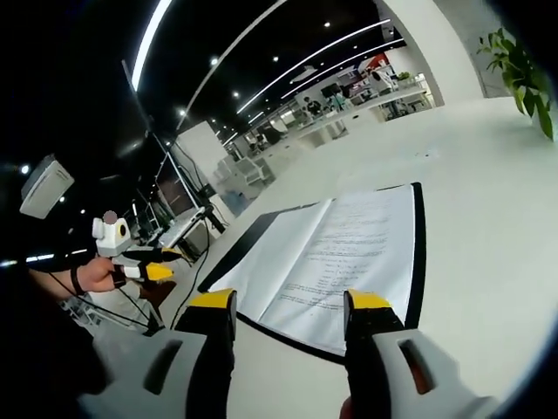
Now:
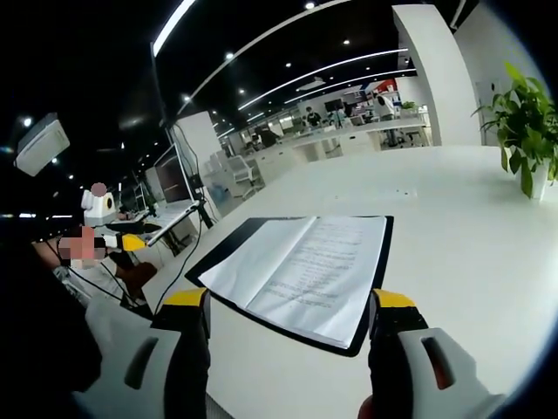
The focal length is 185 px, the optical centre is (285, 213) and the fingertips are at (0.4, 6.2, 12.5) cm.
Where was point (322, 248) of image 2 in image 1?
[343, 233]
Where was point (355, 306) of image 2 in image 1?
[399, 302]
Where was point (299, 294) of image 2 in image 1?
[322, 297]
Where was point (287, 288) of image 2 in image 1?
[306, 291]
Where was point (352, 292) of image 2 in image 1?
[391, 285]
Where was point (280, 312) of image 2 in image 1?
[299, 324]
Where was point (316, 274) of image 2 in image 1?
[340, 268]
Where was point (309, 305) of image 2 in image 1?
[335, 310]
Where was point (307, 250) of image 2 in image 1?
[325, 240]
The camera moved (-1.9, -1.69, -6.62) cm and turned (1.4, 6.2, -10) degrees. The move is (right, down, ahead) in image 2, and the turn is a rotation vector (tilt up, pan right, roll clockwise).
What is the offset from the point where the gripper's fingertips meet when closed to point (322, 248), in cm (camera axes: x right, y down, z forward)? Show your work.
In image 1: (343, 233)
Lens distortion: small
With the camera's turn undone = (343, 233) rotated by (-1.4, -6.2, 10) degrees = (317, 245)
Disparity in x = 317 − 322 = -5 px, too small to triangulate
Depth by eye ≈ 36.4 cm
Right of the camera ≈ 7.4 cm
Down from the camera ≈ 7.0 cm
Offset = (right, down, depth) − fingertips = (7.4, 7.0, 36.4) − (0.4, 6.2, 12.5) = (7.0, 0.8, 23.9) cm
Between the fingers? no
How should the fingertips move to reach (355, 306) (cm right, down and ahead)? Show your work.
In image 1: (399, 302)
Lens distortion: too large to triangulate
Depth by eye ≈ 21.9 cm
Right of the camera ≈ 9.6 cm
Down from the camera ≈ 12.9 cm
Offset = (right, down, depth) − fingertips = (9.6, 12.9, 21.9) − (0.4, 6.2, 12.5) = (9.2, 6.7, 9.4) cm
Between the fingers? no
